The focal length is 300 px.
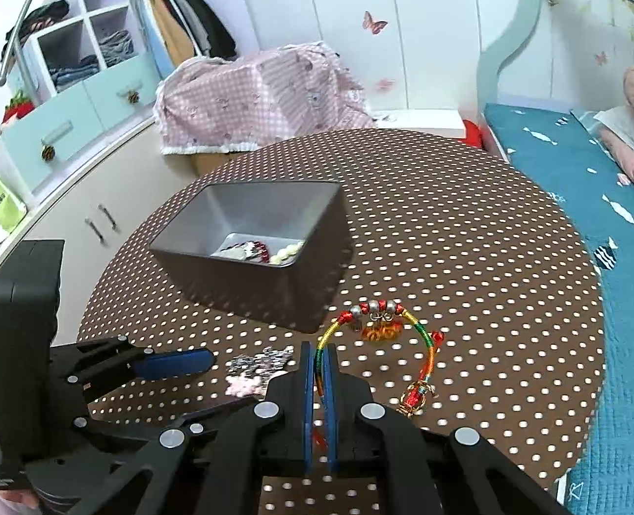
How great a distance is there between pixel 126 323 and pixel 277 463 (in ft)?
0.90

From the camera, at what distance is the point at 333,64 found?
3.679 feet

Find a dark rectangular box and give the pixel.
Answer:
(238, 286)

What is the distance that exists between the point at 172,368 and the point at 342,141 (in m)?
0.39

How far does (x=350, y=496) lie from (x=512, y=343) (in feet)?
0.46

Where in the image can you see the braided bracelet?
(383, 332)

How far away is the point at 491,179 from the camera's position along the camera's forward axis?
0.30 m

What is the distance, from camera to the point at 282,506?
126 millimetres

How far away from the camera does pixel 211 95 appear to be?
0.91 meters

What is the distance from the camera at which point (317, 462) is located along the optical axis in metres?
0.14

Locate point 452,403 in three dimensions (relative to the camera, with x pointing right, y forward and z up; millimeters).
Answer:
(81, 151, -85)

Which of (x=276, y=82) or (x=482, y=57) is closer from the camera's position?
(x=276, y=82)

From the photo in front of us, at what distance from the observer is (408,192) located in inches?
12.27

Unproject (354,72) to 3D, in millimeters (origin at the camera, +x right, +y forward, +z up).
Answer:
(193, 1351, 962)

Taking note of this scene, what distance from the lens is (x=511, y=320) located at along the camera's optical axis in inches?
7.01

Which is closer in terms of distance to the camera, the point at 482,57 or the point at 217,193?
the point at 217,193

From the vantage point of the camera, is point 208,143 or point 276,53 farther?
point 208,143

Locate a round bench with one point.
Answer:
(488,232)

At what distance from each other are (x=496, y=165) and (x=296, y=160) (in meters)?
0.28

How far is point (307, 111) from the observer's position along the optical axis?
113.0 centimetres
